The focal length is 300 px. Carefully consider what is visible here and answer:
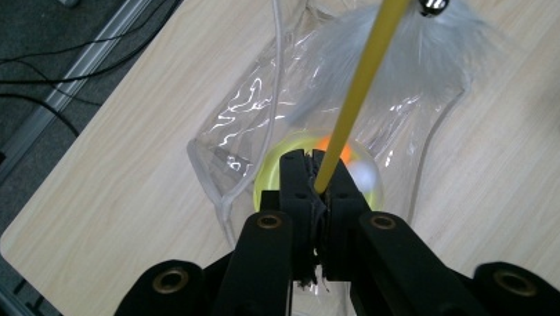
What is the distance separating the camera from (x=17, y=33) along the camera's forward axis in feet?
3.772

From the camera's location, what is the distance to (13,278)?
1063 mm

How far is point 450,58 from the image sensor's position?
37.2 centimetres

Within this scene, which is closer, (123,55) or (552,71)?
(552,71)

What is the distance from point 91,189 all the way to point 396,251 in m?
0.442

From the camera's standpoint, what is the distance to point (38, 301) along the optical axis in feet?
3.427

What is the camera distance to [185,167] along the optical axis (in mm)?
395

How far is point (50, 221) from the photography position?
0.406 m

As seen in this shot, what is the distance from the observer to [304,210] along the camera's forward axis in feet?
0.284

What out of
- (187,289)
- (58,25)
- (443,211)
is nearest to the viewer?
(187,289)

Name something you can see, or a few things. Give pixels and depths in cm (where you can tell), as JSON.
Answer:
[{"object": "feather", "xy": [396, 62], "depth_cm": 36.8}, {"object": "yellow wand", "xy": [362, 83]}]

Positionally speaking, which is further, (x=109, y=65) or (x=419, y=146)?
(x=109, y=65)

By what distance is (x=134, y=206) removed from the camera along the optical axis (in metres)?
0.397

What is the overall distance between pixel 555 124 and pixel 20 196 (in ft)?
4.877

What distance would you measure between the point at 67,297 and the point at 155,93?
0.971 ft

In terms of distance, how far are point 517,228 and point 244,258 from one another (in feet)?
1.351

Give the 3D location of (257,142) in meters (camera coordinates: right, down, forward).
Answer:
(-0.028, -0.019, 0.386)

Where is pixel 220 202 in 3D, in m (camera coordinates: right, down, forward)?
(-0.043, 0.032, 0.218)
